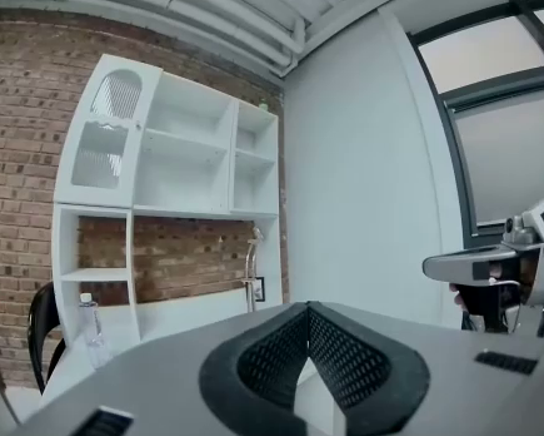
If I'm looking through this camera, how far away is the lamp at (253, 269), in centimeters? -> Approximately 121.4cm
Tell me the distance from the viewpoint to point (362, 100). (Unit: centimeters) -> Approximately 93.1cm
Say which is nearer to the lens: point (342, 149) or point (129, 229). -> Point (129, 229)
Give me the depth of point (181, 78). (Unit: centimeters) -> Approximately 75.8cm
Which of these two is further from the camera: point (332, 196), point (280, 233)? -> Point (280, 233)
